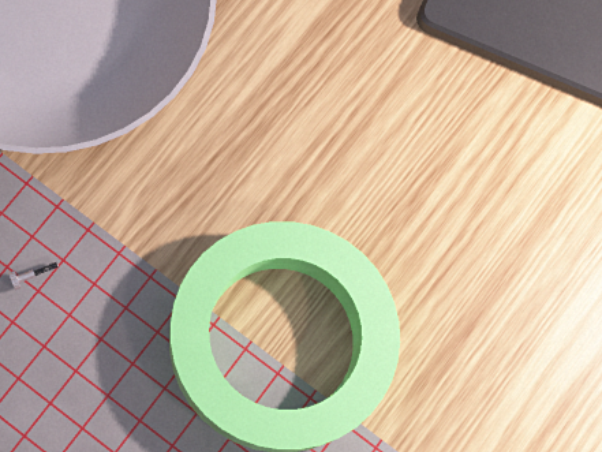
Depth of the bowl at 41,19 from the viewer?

~60.5cm

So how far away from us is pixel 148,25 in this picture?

~61.0cm

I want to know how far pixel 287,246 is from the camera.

~57.0cm

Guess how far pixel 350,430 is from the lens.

~55.0cm

